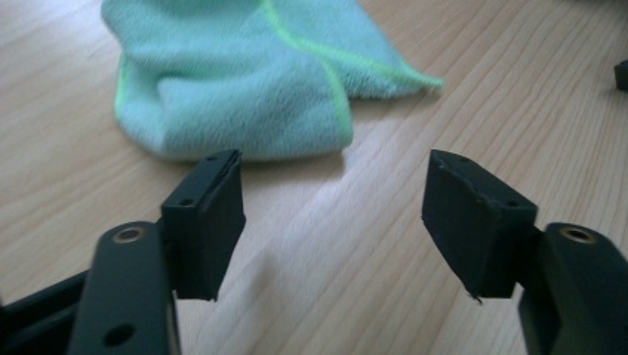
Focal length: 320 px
the cloth seen at x=245, y=73 range from camera: 15 cm
depth of the surface at x=262, y=228: 14 cm
the surface at x=190, y=55 z distance from camera: 16 cm
distance camera to the surface at x=422, y=73: 19 cm
